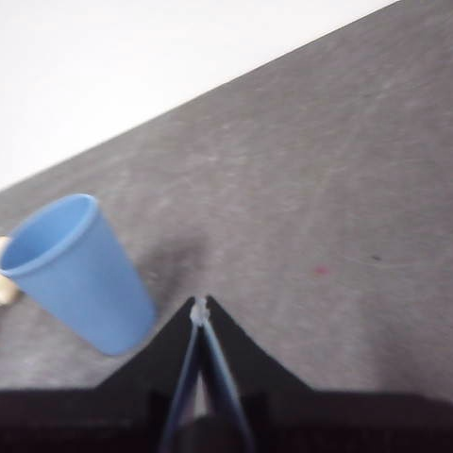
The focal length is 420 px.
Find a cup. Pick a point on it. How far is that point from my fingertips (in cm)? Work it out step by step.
Where the fingertips would meet: at (200, 307), depth ≈ 13.4 cm
Cup: at (64, 257), depth ≈ 26.9 cm
Ahead = object depth − fingertip depth = 26.9 − 13.4 = 13.5 cm
Right of the fingertips ≈ -8.6 cm
Down from the fingertips ≈ -0.6 cm
Distance = √(ahead² + right² + down²) = √(13.5² + (-8.6)² + (-0.6)²) = 16.0 cm
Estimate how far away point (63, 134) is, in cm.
79.0
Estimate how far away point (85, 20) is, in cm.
67.0
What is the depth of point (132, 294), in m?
0.32
